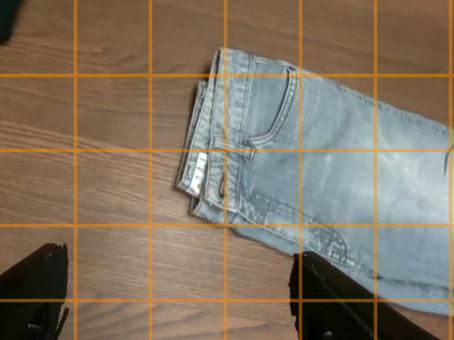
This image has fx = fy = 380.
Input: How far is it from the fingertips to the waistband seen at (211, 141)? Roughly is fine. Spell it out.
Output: Thirty-four centimetres.
